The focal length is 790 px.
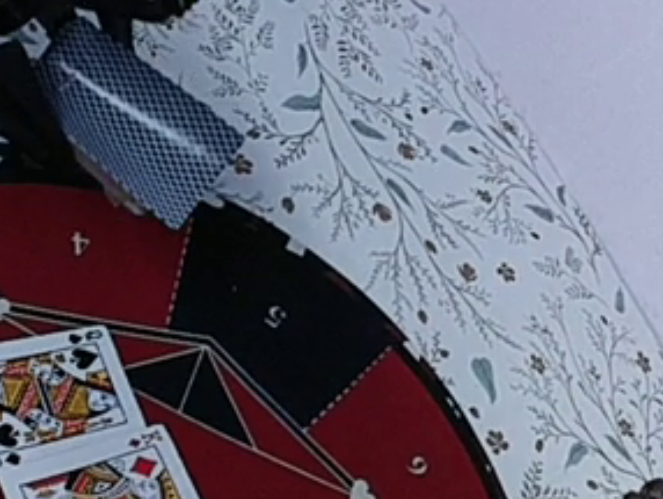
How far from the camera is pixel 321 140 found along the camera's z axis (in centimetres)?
54.5

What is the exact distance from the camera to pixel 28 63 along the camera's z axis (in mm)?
295

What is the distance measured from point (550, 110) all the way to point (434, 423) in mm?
349

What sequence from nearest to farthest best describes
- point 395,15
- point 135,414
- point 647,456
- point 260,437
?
1. point 135,414
2. point 260,437
3. point 647,456
4. point 395,15

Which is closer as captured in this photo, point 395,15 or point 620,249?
point 620,249

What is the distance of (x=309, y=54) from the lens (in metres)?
0.59

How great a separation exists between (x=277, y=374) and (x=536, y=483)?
0.18 m

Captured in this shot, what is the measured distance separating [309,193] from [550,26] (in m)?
0.31

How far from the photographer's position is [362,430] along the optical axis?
424 millimetres

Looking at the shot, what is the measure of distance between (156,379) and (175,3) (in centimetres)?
19.2

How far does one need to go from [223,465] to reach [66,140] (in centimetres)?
16.9

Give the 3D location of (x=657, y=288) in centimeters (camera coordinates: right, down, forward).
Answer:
(27.1, 3.8, 62.4)

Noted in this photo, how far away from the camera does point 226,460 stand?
14.67 inches

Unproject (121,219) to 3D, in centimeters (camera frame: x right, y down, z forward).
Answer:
(-11.3, -1.5, 41.8)

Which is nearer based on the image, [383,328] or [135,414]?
[135,414]

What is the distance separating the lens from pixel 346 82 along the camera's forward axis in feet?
1.97

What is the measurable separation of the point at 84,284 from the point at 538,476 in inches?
11.67

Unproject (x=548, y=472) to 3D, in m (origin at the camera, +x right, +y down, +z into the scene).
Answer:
(0.137, 0.143, 0.480)

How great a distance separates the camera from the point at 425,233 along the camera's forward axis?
0.55 m

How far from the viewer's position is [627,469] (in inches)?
20.40

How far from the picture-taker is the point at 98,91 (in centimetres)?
32.2

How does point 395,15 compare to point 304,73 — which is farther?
point 395,15

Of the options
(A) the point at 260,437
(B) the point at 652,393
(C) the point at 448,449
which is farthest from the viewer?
(B) the point at 652,393
